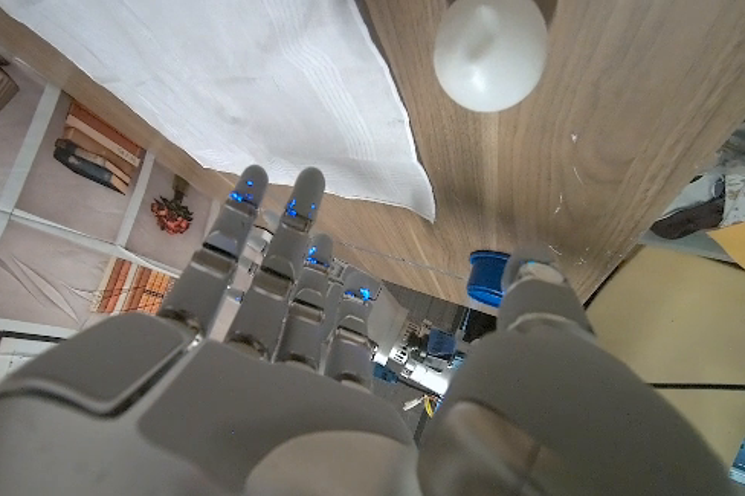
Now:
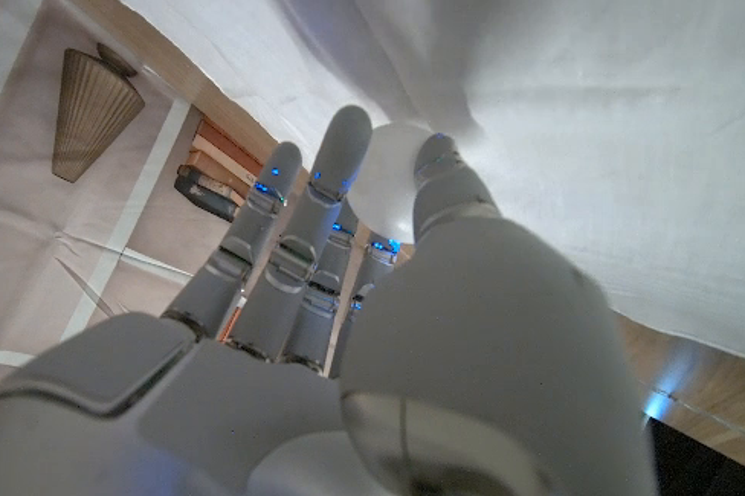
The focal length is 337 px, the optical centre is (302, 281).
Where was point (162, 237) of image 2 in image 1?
[47, 199]
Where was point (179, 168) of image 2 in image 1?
[56, 141]
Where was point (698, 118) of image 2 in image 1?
[268, 78]
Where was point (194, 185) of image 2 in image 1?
[71, 155]
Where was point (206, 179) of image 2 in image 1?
[82, 151]
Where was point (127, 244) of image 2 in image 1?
[16, 206]
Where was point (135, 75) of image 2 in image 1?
[7, 65]
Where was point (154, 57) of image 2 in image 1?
[25, 50]
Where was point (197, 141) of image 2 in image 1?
[70, 119]
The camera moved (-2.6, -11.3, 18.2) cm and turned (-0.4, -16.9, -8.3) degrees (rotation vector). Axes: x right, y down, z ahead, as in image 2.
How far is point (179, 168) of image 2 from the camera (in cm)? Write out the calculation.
Match in image 1: (56, 141)
Lens distortion: small, but non-square pixels can throw off triangulation
Estimated depth ≈ 41.9 cm
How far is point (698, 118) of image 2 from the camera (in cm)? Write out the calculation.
Match in image 1: (268, 78)
Lens distortion: small, but non-square pixels can throw off triangulation
Estimated depth ≈ 8.7 cm
